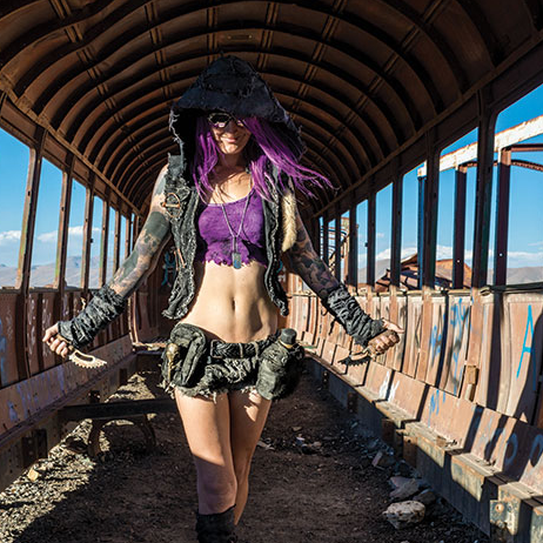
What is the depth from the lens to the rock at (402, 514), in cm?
590.6
